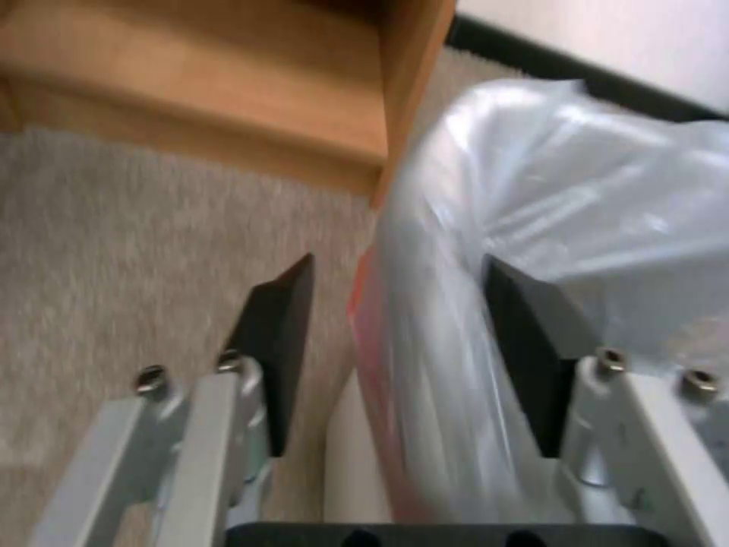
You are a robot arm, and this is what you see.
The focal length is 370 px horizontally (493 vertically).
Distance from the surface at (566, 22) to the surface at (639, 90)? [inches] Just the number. 8.8
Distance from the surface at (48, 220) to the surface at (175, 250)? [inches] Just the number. 4.2
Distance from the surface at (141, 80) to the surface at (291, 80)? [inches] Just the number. 5.5
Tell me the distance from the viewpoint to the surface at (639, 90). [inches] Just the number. 28.2
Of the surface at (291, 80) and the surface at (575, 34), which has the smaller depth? surface at (291, 80)
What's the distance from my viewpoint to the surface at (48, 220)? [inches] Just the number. 12.9
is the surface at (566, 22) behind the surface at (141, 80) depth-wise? Yep
